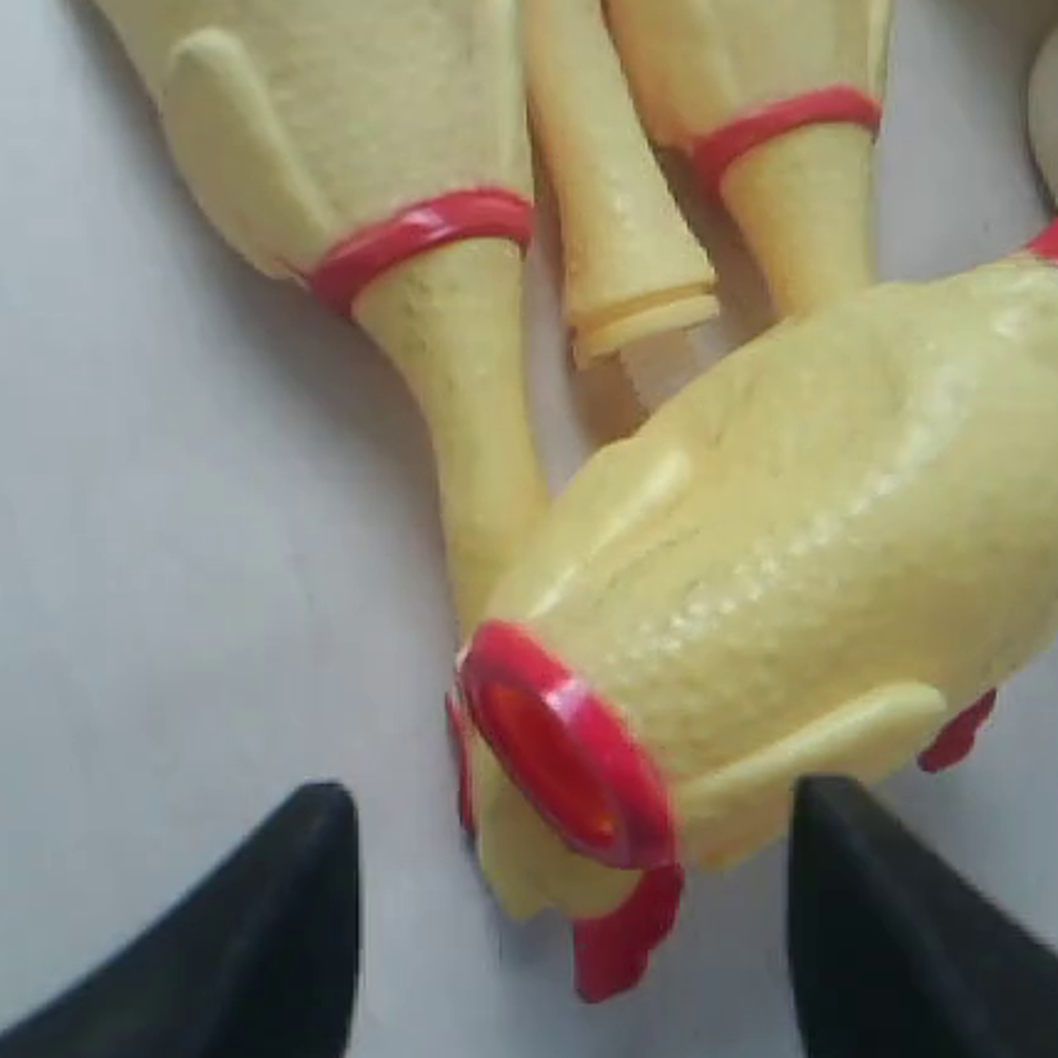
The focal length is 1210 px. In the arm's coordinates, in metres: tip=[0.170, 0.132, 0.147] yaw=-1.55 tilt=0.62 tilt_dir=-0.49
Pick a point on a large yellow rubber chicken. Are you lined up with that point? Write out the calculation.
Large yellow rubber chicken: pixel (782, 587)
Going straight down, the gripper lands at: (316, 805)
Gap right in the image ≈ 0.055 m
Gap up in the image ≈ 0.038 m
Image right, in the arm's axes = (cos(yaw), sin(yaw)) = (cos(-1.55), sin(-1.55)) = (0.021, -1.000)
Image up, in the arm's axes = (-sin(yaw), cos(yaw)) = (1.000, 0.021)
Move = gap right × image right + gap up × image up = 0.055 × (0.021, -1.000) + 0.038 × (1.000, 0.021) = (0.039, -0.054) m
Target = tip + move = (0.170, 0.132) + (0.039, -0.054) = (0.209, 0.078) m
Distance to move = √(0.039² + (-0.054)²) = 0.067 m
Lined up (within 0.02 m)? 0.067 ≥ 0.02, so no
